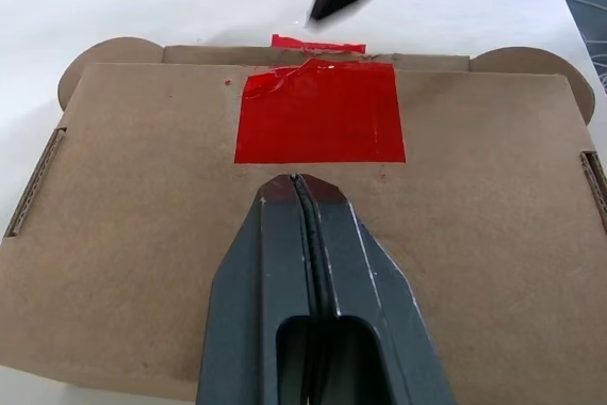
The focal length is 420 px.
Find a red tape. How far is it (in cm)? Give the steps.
Pixel: (320, 112)
Endpoints: (240, 111), (398, 109)
Apparent size = √((398 - 240)² + (111 - 109)²) = 158 px
Actual size ≈ 4.5 cm
Depth = focal length × actual size / apparent size = 420 × 4.5 / 158 = 12.0 cm
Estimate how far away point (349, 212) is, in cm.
7.5
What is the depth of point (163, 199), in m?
0.108
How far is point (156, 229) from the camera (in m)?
0.103
